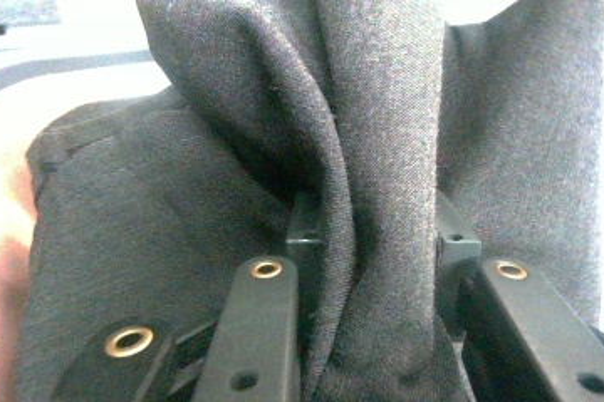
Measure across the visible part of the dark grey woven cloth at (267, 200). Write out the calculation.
True size ≈ 19.1 cm
Edge pixels: (37, 200), (594, 200)
Apparent size = 594 − 37 = 557 px
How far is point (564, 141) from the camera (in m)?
0.105
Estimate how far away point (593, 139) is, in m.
0.106
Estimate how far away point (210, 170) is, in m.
0.136
